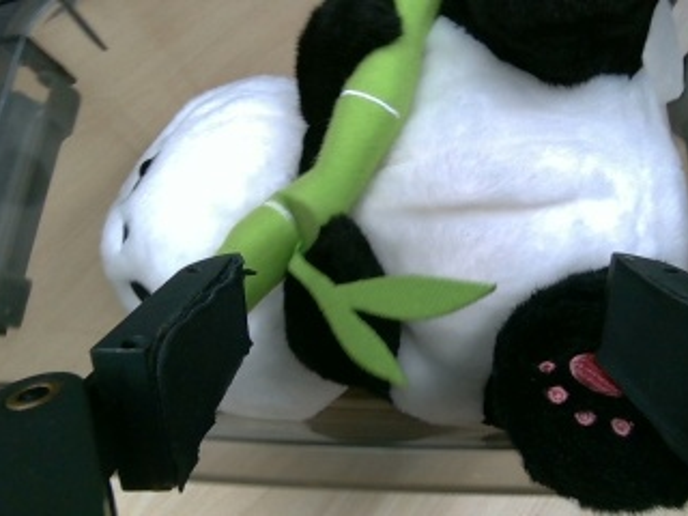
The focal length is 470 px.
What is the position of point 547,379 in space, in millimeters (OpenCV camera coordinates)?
(50, 30, 110)

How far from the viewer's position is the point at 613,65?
13.2cm

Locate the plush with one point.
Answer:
[529,170]

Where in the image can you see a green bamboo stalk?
(357,138)

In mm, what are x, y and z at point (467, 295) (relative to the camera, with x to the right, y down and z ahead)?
(33, 10, 122)

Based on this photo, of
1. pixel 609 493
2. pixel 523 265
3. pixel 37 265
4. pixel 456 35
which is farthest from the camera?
pixel 37 265

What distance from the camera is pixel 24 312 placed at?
15.8 centimetres

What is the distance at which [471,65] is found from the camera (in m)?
0.142

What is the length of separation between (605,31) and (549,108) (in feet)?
0.083

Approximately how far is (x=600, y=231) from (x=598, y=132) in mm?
31

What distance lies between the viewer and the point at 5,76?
163mm

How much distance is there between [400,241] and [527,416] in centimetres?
5.8

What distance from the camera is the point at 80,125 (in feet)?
0.622

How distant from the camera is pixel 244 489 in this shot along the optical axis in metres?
0.227

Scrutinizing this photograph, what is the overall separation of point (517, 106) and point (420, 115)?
29mm

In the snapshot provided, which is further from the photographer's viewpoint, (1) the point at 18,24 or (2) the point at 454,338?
(1) the point at 18,24

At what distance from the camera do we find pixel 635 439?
0.087 meters

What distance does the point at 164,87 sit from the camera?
21.3 centimetres

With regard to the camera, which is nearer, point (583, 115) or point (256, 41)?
point (583, 115)
